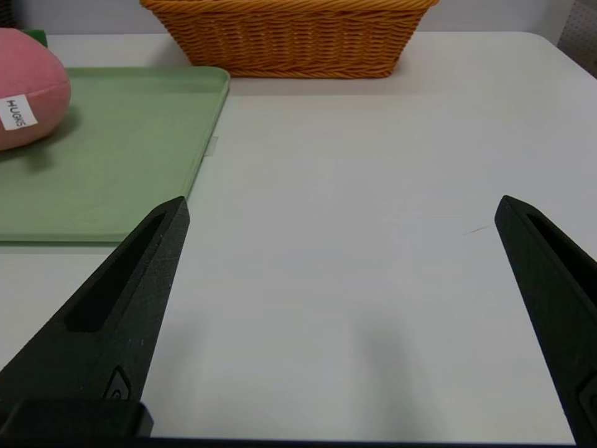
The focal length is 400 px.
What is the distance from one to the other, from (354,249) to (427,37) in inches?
16.42

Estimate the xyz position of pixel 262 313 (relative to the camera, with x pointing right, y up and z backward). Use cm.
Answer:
(-2.0, -4.9, -22.1)

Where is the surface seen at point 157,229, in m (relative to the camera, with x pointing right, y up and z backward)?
(-0.036, -0.001, -0.104)

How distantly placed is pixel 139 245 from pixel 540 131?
375mm

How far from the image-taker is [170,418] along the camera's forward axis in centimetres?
18.1

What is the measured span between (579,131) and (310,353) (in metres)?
0.33

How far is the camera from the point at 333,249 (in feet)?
0.84

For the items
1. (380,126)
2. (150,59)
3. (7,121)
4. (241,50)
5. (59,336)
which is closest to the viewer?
(59,336)

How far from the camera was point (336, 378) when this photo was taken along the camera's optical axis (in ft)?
0.63

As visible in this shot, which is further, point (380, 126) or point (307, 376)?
point (380, 126)

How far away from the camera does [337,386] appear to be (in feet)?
0.62

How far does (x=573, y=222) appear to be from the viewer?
268 millimetres

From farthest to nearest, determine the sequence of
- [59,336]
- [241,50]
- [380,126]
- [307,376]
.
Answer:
[241,50]
[380,126]
[307,376]
[59,336]

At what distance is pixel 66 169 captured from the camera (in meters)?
0.33

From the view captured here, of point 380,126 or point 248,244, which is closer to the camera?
point 248,244

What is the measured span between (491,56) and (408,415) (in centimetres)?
46.5

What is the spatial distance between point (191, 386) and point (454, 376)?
0.13 m

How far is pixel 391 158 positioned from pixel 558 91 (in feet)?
0.76

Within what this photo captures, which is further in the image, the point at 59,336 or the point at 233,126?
the point at 233,126

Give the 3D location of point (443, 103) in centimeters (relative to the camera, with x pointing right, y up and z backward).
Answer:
(14.4, 12.0, -40.0)

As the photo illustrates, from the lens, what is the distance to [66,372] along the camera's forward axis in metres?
0.06

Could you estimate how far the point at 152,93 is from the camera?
426mm

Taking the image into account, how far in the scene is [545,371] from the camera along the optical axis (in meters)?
0.19
